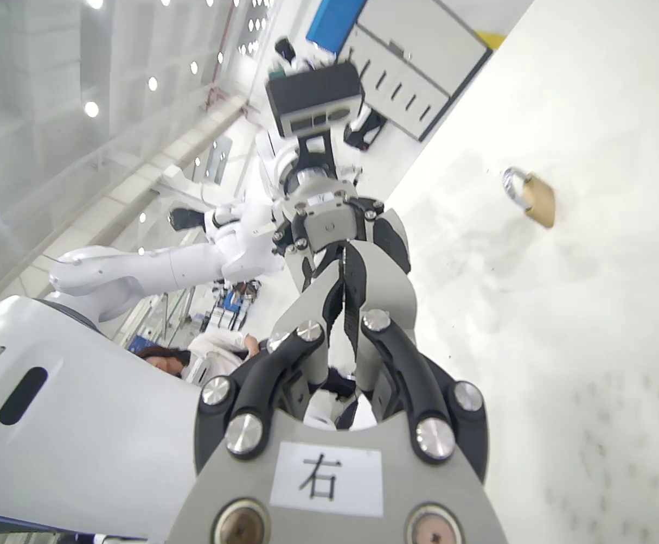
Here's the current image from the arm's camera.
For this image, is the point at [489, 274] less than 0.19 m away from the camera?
No
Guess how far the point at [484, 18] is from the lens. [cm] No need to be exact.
That's 179 cm.
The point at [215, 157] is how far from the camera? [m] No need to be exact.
The point at [215, 157] sits about 5.77 m away.
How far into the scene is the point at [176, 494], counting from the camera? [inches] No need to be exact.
I'd say 13 in.
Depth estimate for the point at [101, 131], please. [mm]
Its depth is about 3603 mm.
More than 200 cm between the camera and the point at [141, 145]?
Yes
